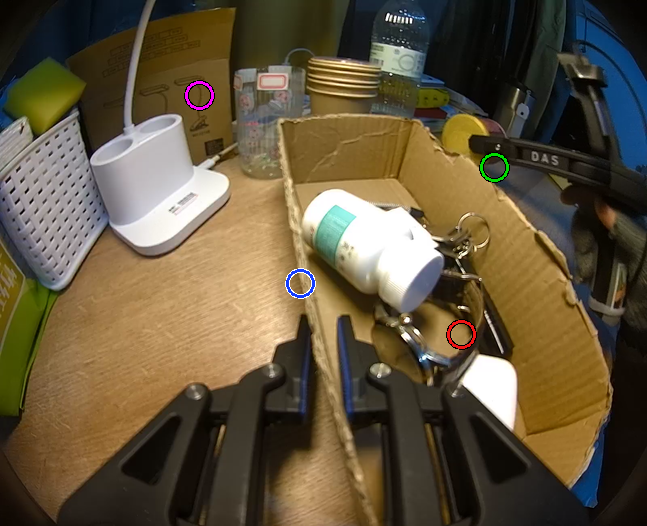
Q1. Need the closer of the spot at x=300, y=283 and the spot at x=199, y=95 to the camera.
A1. The spot at x=300, y=283.

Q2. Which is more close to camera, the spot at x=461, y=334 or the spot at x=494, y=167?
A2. The spot at x=461, y=334.

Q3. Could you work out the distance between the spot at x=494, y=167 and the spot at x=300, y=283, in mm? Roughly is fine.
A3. 381 millimeters.

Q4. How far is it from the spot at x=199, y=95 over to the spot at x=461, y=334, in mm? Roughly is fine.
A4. 294 millimeters.

